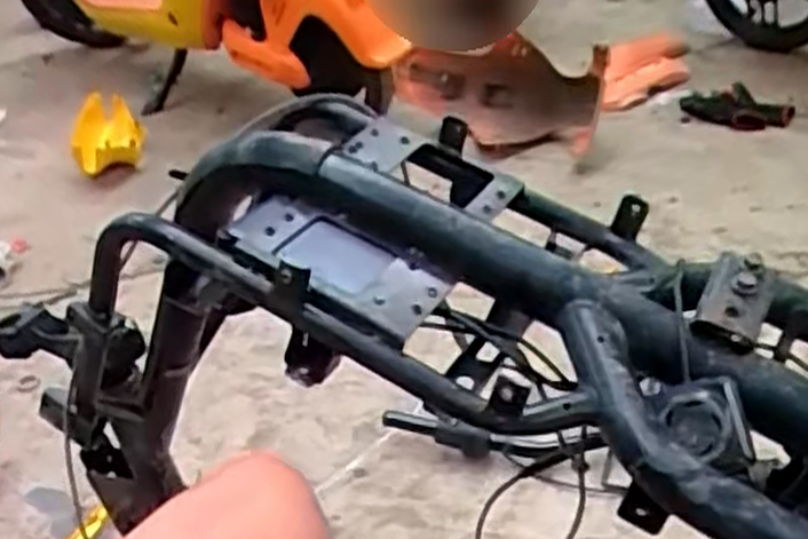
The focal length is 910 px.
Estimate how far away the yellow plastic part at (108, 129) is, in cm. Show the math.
Endpoints: (94, 91), (94, 177)
Real size: about 16.5 cm
Size in the image = 177 - 91 = 86 px
Distance from the camera = focal length * real size / size in the image = 910 * 16.5 / 86 = 174.6 cm
